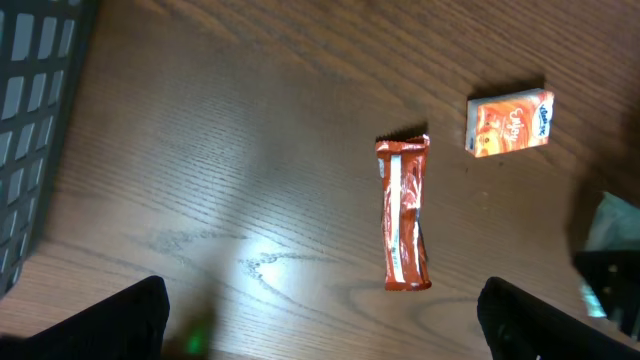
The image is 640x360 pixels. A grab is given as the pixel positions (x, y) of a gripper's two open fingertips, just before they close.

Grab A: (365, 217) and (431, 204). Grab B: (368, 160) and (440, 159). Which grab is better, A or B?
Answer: A

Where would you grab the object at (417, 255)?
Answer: [[372, 220], [424, 212]]

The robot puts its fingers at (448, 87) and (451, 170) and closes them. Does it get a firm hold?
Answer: No

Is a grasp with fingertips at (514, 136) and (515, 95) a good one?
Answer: No

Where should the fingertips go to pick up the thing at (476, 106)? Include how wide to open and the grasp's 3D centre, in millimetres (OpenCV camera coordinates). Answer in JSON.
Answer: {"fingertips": [[498, 76], [499, 159]], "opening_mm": 85, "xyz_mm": [176, -61, 321]}

